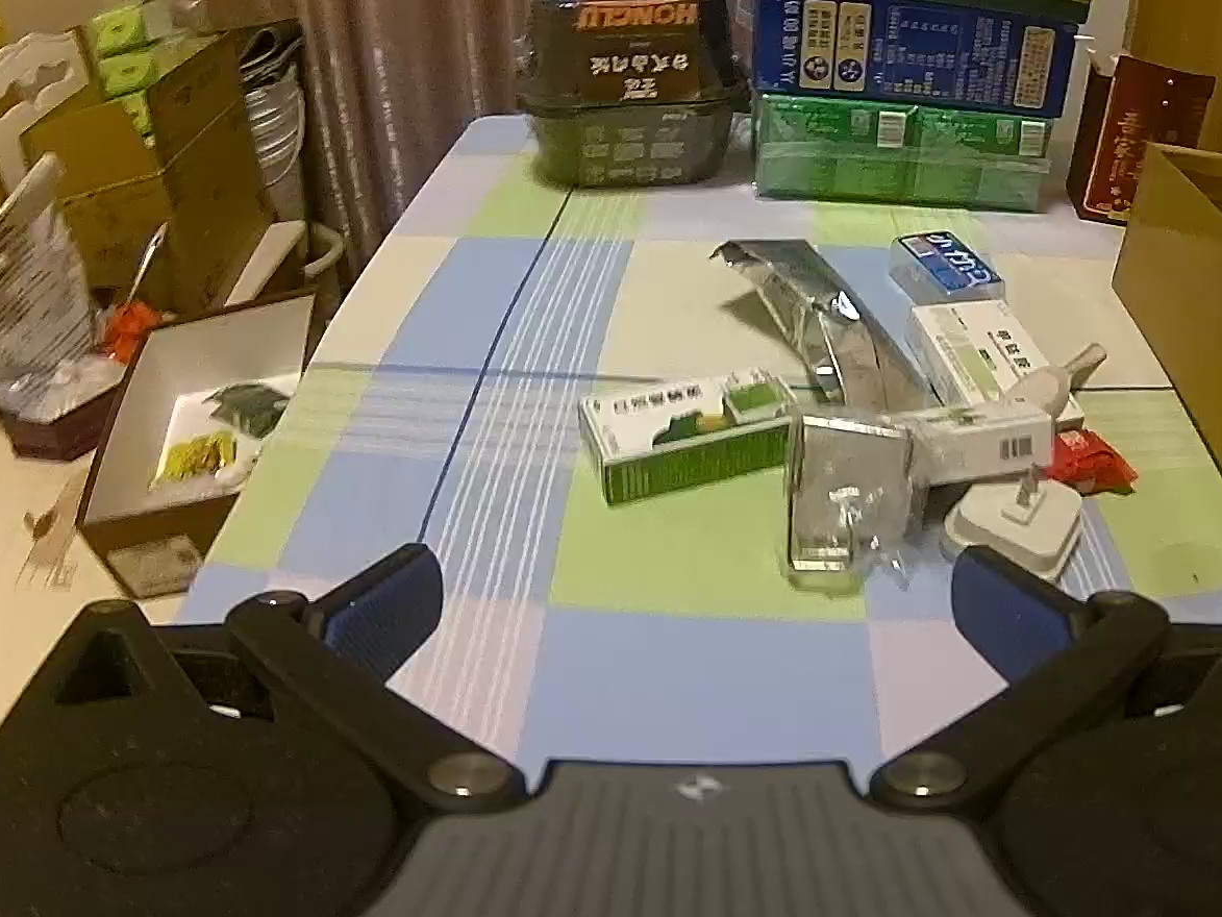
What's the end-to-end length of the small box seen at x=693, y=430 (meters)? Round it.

About 0.11 meters

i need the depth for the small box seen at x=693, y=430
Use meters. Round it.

About 0.40 meters

